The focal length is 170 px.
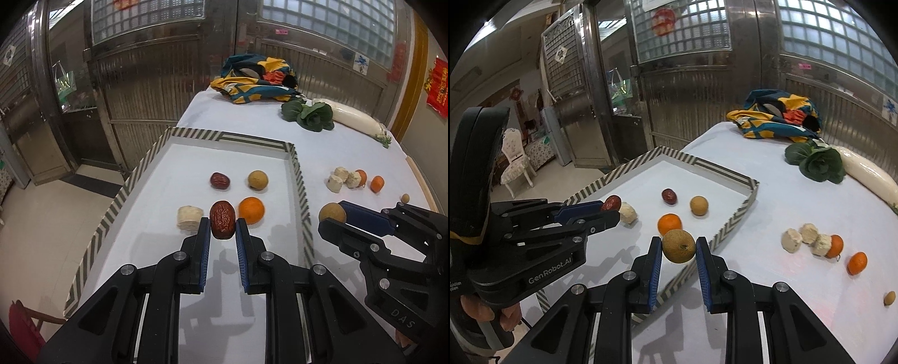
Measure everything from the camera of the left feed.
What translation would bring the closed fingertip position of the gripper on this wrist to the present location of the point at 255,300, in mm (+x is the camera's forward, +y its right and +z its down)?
(10, 34, 82)

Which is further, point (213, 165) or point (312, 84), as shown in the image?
point (312, 84)

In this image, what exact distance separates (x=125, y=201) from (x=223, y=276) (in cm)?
14.9

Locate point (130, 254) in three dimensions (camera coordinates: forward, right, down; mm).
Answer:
(164, -104, 81)

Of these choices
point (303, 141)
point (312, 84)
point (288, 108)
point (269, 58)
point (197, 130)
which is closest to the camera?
point (197, 130)

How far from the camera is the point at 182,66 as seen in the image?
1.968ft

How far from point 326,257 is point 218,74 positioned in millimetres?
712

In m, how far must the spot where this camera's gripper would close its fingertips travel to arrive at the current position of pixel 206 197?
0.101

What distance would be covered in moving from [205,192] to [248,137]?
120mm

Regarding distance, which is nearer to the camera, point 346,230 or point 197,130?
point 346,230

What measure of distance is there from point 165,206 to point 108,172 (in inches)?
57.76

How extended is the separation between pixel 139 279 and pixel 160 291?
0.017 m

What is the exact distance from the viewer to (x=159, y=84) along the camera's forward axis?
67.2 centimetres

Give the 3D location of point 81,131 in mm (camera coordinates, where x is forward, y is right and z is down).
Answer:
(1088, -1226, -447)

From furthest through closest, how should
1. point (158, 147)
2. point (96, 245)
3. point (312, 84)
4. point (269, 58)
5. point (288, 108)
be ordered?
point (312, 84)
point (269, 58)
point (288, 108)
point (158, 147)
point (96, 245)

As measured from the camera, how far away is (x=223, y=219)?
0.117 meters

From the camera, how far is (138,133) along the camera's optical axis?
91.0 centimetres

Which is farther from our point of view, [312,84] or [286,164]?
[312,84]

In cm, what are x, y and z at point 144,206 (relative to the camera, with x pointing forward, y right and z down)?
(21.1, -10.3, 3.2)

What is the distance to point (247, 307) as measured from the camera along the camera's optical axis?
0.135 m

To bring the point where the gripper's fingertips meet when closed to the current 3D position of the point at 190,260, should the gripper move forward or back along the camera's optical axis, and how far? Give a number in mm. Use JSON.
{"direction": "back", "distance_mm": 53}

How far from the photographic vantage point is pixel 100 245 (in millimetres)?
144

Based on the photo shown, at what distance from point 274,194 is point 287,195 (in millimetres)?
20

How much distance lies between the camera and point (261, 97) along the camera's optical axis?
475 millimetres

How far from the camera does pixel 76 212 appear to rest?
40.43 inches

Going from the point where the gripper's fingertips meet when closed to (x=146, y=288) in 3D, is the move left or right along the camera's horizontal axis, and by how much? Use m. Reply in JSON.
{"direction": "left", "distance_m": 0.035}

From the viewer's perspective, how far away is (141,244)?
0.174 m
